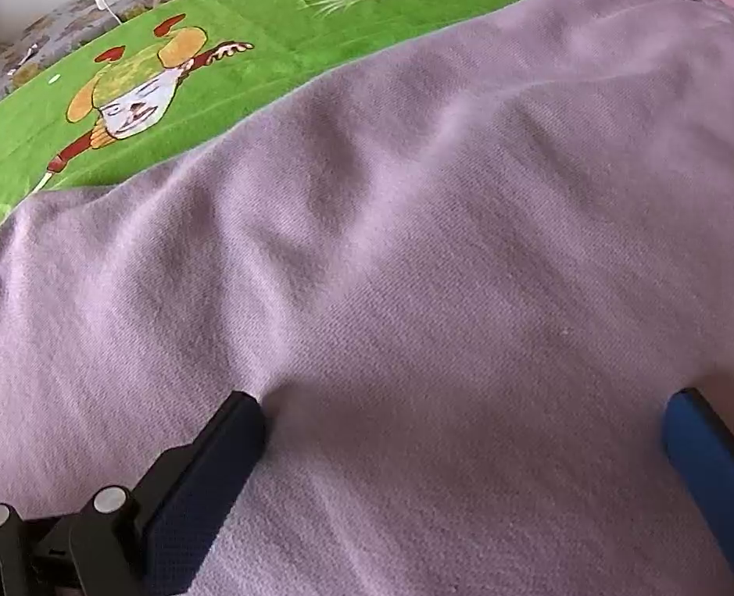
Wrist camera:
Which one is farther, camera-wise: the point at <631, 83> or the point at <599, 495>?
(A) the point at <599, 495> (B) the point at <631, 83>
(B)
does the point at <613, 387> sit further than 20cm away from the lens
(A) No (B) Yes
(A)
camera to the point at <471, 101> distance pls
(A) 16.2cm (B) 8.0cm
(A)
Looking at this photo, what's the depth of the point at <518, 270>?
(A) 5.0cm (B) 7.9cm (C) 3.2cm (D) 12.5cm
(D)
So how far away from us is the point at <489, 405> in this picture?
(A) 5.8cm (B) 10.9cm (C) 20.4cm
(B)
